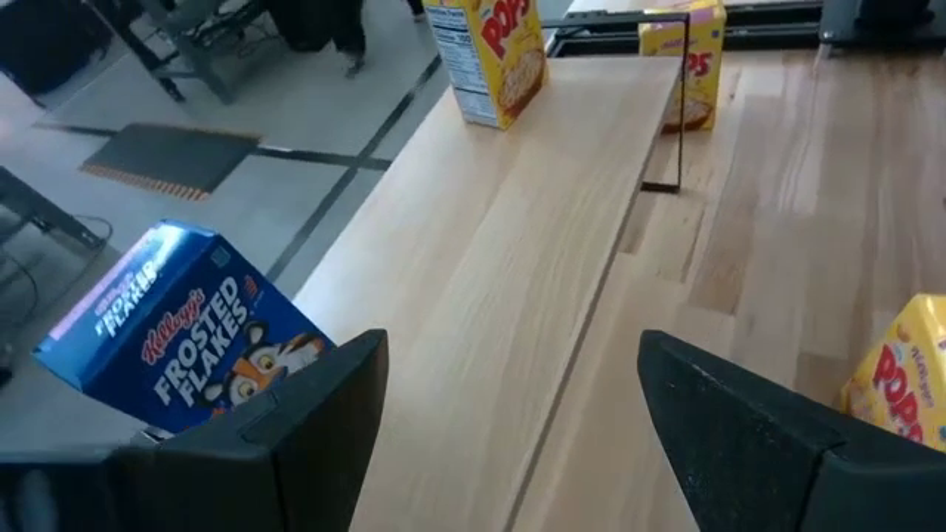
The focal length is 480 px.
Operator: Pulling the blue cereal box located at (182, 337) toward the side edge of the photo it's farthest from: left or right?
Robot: right
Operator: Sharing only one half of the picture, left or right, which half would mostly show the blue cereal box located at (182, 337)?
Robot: left
